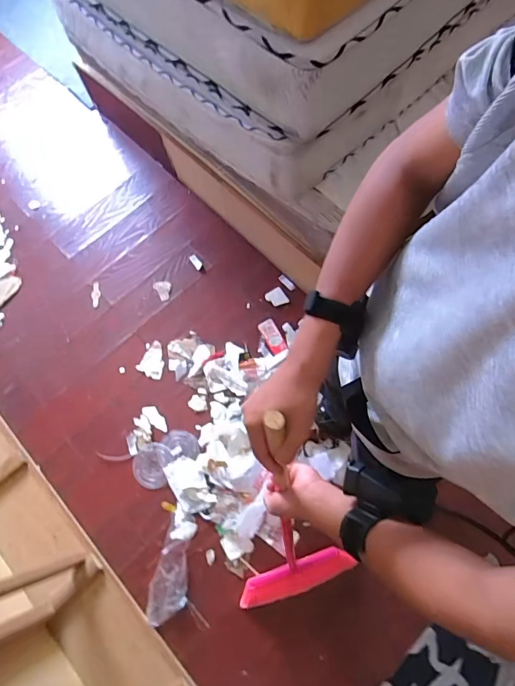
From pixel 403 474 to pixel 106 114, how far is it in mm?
1857

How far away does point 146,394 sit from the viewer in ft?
4.556

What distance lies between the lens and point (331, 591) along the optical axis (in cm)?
117.2

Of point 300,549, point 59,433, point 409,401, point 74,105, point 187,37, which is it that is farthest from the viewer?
point 74,105

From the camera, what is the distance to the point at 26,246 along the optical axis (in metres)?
1.645

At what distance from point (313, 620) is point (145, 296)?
118.6cm

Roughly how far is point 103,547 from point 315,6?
1445mm

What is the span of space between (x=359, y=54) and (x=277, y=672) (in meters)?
1.525

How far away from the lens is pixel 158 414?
1360 mm

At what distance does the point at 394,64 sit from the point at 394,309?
0.897 metres

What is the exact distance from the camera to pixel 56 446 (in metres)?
1.339

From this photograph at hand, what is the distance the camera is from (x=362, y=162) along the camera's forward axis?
1.185 meters

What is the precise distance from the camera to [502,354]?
24.1 cm

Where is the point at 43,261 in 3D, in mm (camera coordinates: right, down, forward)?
(-851, -325, 1601)

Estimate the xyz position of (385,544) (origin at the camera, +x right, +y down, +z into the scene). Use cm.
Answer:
(13.4, 21.2, 42.4)

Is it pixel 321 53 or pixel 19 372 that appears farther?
pixel 19 372

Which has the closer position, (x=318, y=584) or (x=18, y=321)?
(x=318, y=584)

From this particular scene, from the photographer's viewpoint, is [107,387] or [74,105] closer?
[107,387]

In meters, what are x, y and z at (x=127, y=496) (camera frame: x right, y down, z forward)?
(-0.407, 0.480, 1.262)

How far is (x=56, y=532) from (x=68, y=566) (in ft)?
0.687

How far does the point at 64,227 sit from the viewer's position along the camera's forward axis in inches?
64.66

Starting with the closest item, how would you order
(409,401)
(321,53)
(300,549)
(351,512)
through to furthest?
(409,401) → (351,512) → (321,53) → (300,549)

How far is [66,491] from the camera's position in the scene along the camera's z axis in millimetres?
1262
